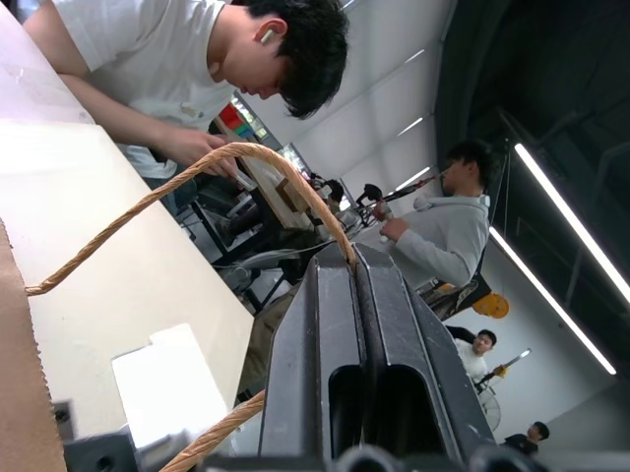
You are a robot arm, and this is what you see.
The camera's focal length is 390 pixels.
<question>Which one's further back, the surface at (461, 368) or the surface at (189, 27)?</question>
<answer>the surface at (189, 27)</answer>
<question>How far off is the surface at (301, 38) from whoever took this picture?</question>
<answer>705 mm</answer>
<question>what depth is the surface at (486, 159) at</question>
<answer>1425 mm</answer>
